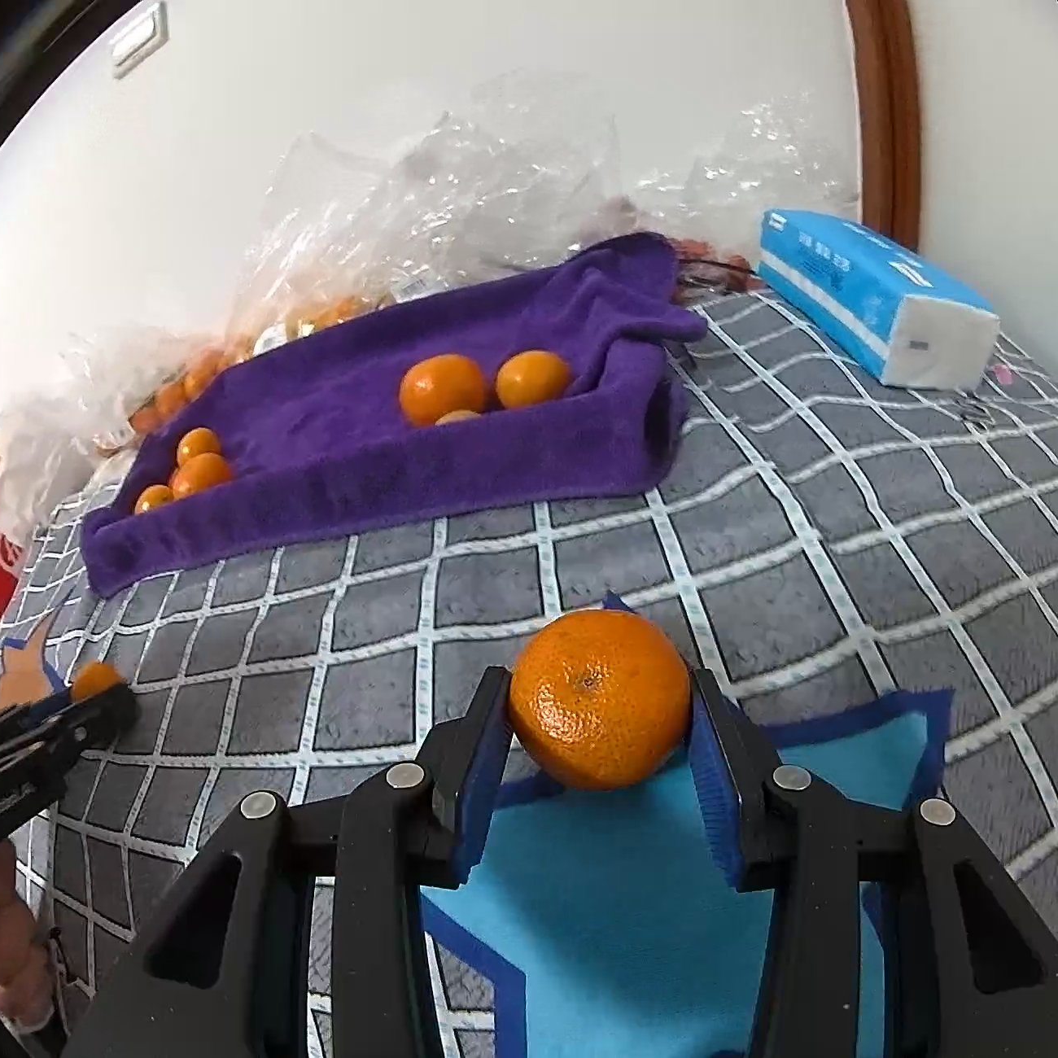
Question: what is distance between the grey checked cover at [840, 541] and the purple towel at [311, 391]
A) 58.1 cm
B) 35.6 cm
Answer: B)

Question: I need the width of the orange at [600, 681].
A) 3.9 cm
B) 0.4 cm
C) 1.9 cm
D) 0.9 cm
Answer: A)

